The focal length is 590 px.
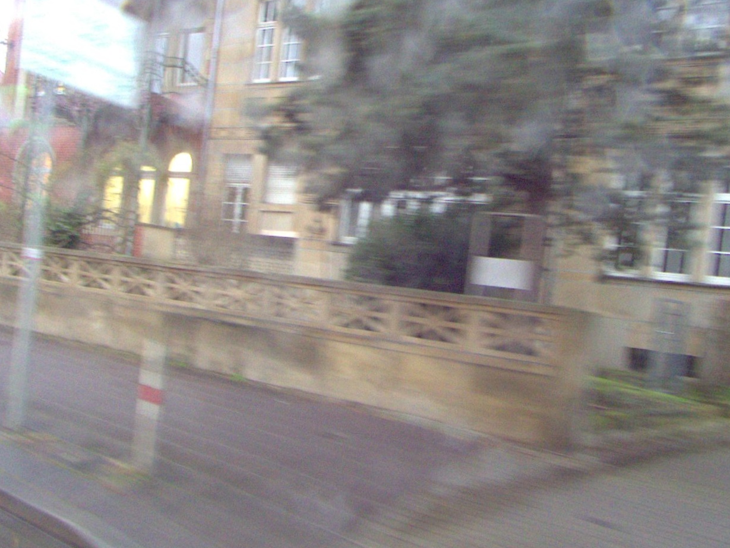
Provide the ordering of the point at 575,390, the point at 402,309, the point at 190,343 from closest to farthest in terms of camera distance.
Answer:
the point at 575,390 < the point at 402,309 < the point at 190,343

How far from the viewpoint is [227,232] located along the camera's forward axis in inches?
393

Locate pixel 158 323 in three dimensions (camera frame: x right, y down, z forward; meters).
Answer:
(-2.95, 0.69, 8.34)

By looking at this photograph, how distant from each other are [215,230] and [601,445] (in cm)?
675

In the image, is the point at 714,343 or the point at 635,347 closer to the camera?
the point at 714,343

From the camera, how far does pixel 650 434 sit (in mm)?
6818

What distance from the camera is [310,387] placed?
7162 mm

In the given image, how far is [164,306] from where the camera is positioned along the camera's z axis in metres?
8.29

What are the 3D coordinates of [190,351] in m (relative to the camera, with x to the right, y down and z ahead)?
(-2.42, 1.03, 8.04)

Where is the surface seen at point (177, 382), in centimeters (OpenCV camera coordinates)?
(-231, 129, 713)

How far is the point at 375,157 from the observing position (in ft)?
17.4

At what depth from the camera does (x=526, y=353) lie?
274 inches

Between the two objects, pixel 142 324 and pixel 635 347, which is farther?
pixel 635 347

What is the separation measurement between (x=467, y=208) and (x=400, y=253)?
1.46m

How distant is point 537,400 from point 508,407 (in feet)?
0.98

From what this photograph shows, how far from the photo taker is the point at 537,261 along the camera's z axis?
6.96 meters

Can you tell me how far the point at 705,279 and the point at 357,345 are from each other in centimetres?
728

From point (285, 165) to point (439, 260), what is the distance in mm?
3613

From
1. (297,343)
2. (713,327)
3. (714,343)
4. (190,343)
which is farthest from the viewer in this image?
(713,327)

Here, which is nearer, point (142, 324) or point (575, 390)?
point (575, 390)

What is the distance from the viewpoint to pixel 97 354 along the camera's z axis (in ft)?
27.4

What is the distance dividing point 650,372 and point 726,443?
2.52m

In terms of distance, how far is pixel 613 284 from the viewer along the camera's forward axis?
37.1ft
